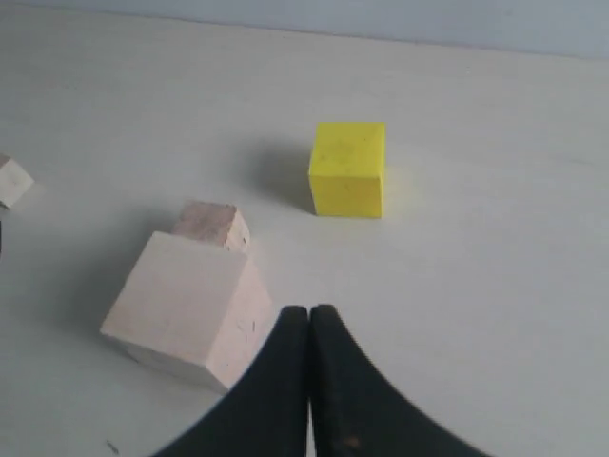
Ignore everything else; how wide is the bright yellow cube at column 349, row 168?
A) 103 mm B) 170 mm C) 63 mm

C) 63 mm

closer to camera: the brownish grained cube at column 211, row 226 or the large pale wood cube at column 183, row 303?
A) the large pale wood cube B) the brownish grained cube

A) the large pale wood cube

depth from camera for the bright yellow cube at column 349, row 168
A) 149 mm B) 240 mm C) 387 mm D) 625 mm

C) 387 mm

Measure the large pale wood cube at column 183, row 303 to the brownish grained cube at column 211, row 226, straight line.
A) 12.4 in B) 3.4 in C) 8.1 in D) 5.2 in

B) 3.4 in

